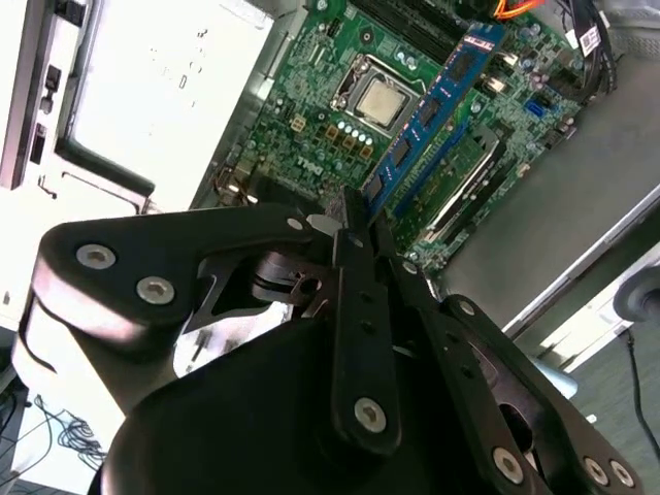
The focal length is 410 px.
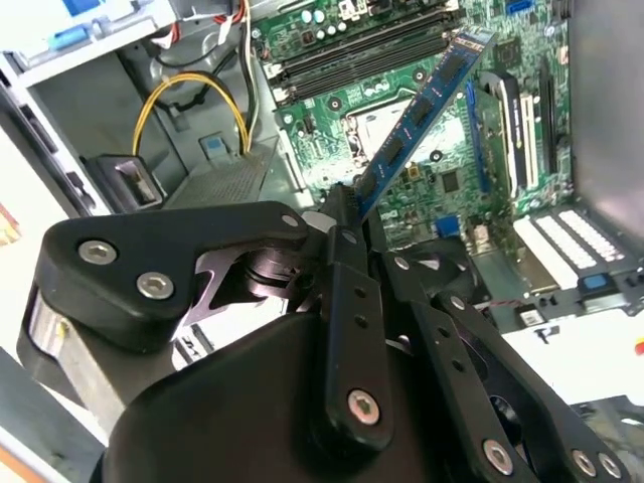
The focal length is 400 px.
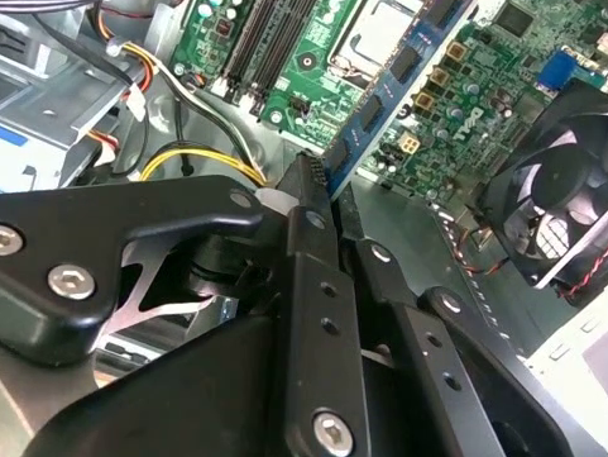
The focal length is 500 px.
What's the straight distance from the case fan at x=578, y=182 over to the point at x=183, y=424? approx 25.1 centimetres
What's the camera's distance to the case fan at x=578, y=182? Depth: 25.8 centimetres.
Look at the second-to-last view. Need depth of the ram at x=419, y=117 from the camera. Its depth is about 14.6 centimetres.
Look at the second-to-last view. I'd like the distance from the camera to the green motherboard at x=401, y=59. 32.4 centimetres from the camera.
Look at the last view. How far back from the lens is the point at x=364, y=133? Close to 15.5 centimetres.
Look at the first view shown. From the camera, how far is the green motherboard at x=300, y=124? 36.0 centimetres from the camera.
